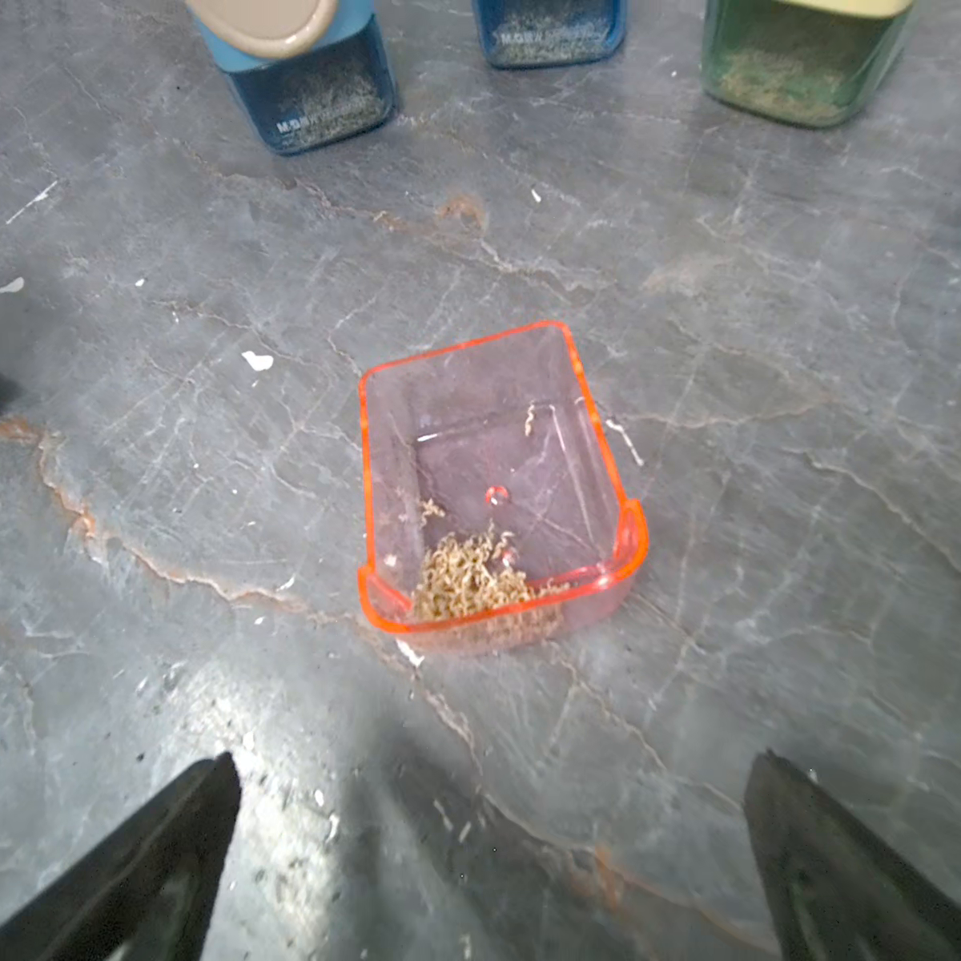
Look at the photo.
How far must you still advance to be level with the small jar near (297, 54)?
5.9 in more.
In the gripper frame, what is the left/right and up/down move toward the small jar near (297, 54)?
I'd say 2.6 in left and 4.9 in up.
